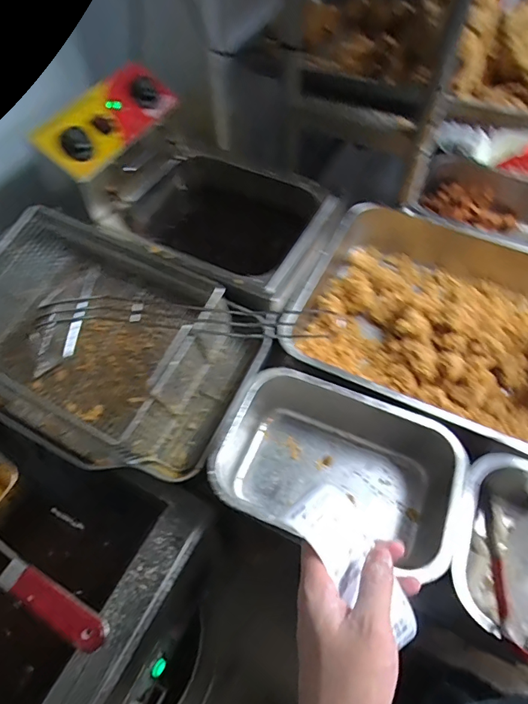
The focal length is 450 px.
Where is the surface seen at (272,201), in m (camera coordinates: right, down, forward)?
(0.015, -0.279, 0.836)

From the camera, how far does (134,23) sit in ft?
2.55

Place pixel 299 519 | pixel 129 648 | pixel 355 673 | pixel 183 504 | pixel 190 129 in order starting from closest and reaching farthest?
pixel 355 673 → pixel 299 519 → pixel 129 648 → pixel 183 504 → pixel 190 129

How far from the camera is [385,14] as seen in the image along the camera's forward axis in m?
1.01

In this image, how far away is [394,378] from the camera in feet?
2.45

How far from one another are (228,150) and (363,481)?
0.69 m

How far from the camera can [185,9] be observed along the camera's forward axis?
74.2cm

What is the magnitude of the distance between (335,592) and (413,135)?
28.85 inches

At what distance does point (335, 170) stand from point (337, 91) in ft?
0.54

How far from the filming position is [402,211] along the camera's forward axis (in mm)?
863

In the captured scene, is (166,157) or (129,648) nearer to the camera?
(129,648)

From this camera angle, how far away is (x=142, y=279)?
0.75 meters

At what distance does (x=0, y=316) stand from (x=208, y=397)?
406 millimetres

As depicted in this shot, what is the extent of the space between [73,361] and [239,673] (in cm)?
106.3

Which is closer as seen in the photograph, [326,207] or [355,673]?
[355,673]

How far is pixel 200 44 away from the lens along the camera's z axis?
788 millimetres

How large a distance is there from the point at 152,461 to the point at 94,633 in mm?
226

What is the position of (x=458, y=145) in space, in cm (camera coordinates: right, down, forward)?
(49.6, -52.8, 115.4)

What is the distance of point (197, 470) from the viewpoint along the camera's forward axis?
1.971 ft

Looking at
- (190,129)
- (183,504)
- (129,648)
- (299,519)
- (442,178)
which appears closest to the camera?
(299,519)

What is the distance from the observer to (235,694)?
4.082ft

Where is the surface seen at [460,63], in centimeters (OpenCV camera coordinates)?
(31.9, -46.9, 73.4)

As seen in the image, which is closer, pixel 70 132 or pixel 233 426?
pixel 233 426
